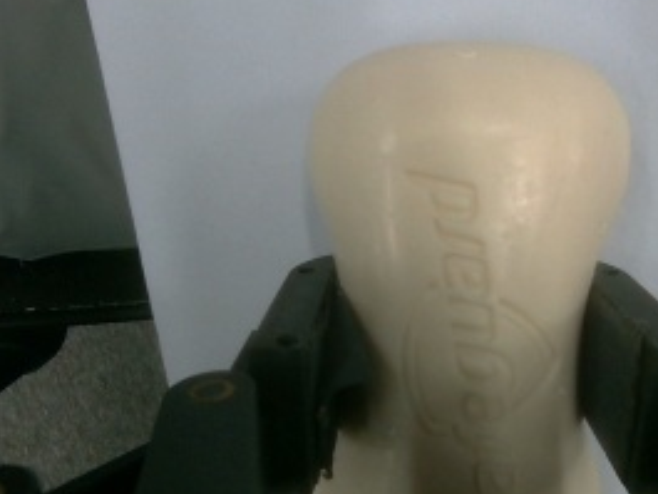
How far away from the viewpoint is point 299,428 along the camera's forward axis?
0.071 m

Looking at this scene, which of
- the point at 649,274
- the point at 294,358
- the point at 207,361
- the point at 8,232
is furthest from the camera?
the point at 8,232

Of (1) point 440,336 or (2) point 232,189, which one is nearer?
(1) point 440,336

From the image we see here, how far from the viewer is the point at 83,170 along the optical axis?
0.674 ft

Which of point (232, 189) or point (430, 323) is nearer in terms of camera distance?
point (430, 323)

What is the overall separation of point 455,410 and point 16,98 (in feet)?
0.599

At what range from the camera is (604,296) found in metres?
0.077

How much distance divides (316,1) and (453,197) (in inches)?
2.14

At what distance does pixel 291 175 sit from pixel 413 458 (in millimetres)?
62

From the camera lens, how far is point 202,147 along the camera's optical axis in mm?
116

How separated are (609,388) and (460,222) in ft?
0.105

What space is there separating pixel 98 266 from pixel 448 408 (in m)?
0.255

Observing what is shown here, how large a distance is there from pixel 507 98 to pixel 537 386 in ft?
0.136

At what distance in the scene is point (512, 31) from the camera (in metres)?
0.100

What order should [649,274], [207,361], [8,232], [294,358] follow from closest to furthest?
[294,358] → [649,274] → [207,361] → [8,232]

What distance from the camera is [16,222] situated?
0.221 meters

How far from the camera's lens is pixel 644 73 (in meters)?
0.097

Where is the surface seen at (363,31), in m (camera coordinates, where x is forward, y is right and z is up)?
(0.105, 0.007, 0.042)

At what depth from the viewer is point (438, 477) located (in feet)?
0.251

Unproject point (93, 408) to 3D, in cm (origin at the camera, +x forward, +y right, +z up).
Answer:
(93.5, -38.1, -26.5)

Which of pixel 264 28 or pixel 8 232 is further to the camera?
pixel 8 232

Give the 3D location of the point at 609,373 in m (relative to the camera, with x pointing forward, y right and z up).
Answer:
(0.072, 0.040, -0.018)

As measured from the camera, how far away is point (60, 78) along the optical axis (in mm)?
189
